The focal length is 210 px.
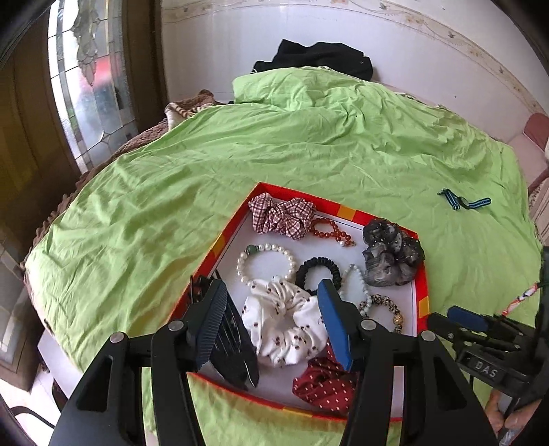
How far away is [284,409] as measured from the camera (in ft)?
0.406

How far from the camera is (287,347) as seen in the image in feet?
0.519

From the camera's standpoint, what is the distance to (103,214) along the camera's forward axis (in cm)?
26.5

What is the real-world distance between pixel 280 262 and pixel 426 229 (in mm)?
288

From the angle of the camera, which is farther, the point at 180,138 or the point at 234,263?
the point at 180,138

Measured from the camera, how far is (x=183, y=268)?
233 mm

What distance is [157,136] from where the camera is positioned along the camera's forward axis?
51.2cm

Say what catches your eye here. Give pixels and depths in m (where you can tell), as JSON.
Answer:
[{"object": "black hair tie", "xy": [319, 271]}, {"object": "white dotted scrunchie", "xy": [285, 326], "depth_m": 0.173}, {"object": "red dotted scrunchie", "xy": [323, 381], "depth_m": 0.139}, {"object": "pearl bracelet", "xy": [266, 262]}, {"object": "red-rimmed white tray", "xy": [220, 245], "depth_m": 0.241}, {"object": "black hair clip", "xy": [233, 347], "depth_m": 0.155}]

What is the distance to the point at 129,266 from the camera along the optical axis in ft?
0.704

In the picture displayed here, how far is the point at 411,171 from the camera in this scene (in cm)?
44.3

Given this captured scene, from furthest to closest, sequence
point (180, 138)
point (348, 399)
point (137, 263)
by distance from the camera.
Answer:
point (180, 138)
point (137, 263)
point (348, 399)

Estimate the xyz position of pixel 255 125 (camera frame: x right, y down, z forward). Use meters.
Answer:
(-0.042, -0.252, 0.469)

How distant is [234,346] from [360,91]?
0.664 meters

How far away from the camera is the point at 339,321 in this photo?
0.261 ft

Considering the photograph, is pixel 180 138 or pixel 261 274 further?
pixel 180 138

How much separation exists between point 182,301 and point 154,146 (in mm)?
410

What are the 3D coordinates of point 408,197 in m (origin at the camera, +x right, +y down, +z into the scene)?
(0.284, -0.067, 0.374)

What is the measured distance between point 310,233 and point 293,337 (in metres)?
0.157
